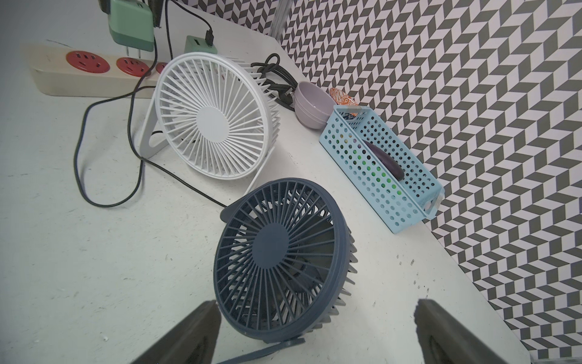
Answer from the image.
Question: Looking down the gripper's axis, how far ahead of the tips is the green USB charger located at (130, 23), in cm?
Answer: Around 24.5 centimetres.

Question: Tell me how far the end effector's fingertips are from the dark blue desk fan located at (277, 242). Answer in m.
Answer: Around 0.081 metres.

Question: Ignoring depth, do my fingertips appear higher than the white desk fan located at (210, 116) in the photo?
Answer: No.

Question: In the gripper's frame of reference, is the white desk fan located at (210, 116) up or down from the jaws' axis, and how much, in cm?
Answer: Up 5.4 centimetres.

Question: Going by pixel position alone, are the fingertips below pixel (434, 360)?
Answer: No.

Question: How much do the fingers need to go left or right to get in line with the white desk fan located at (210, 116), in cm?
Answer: Left 10.8 centimetres.

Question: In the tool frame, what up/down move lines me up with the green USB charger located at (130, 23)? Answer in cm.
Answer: Up 14.5 centimetres.

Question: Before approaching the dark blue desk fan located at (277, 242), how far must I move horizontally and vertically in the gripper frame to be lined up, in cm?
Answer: Left 2.6 centimetres; down 2.6 centimetres.

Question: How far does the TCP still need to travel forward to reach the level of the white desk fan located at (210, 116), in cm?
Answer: Around 17.3 centimetres.

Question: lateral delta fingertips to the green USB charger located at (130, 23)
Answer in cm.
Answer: Left 21.8 centimetres.

